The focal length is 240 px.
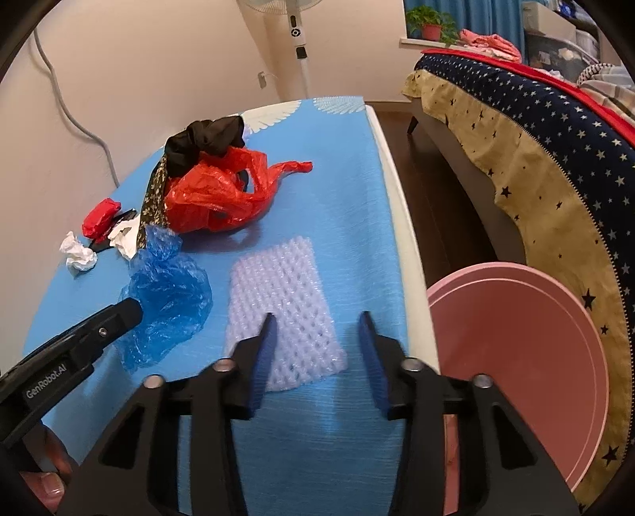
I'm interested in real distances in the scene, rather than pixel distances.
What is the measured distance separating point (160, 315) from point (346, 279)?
125 millimetres

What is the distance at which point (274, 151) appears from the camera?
0.953 feet

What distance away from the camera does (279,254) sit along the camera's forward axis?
171 mm

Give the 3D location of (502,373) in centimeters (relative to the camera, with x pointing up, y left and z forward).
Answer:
(-15.5, -25.6, 23.8)

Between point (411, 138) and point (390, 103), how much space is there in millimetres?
397

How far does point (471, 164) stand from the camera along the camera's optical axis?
440 mm

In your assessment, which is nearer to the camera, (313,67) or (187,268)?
(187,268)

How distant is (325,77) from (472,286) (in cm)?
143.8

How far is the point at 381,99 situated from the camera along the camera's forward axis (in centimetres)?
120.4

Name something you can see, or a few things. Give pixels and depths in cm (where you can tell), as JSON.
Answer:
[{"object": "white foam net sleeve", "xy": [281, 301]}, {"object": "pink round bin", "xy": [516, 357], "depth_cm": 20.8}, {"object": "star-patterned bedspread", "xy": [556, 166]}]

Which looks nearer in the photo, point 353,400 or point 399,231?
point 353,400

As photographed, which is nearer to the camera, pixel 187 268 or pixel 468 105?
pixel 187 268

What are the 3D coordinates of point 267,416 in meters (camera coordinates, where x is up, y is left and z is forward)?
(-0.079, 0.025, 0.104)

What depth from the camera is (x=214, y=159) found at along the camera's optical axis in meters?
0.161

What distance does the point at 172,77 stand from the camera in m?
0.411

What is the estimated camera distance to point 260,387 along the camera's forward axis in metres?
0.078

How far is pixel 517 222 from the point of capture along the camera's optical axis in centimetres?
28.8

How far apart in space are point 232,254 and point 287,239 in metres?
0.045
